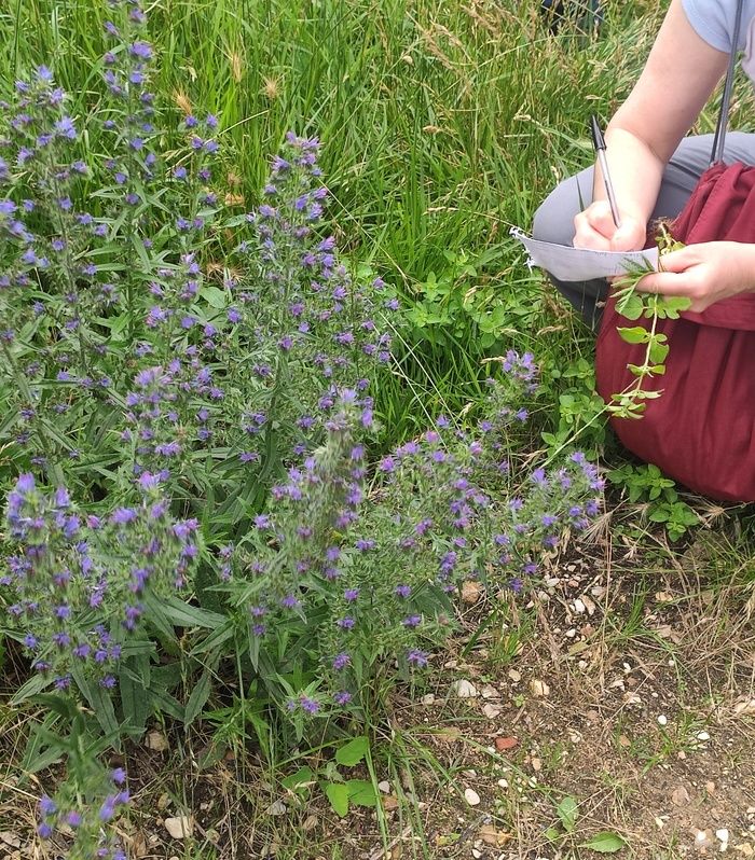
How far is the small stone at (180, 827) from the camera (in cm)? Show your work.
Opposite edges: (164, 827), (194, 827)
Actual size ~ 6.5 cm
Size in the image = 194 - 164 = 30 px
Focal length ~ 920 px
Depth = focal length * actual size / size in the image = 920 * 6.5 / 30 = 199.3 cm
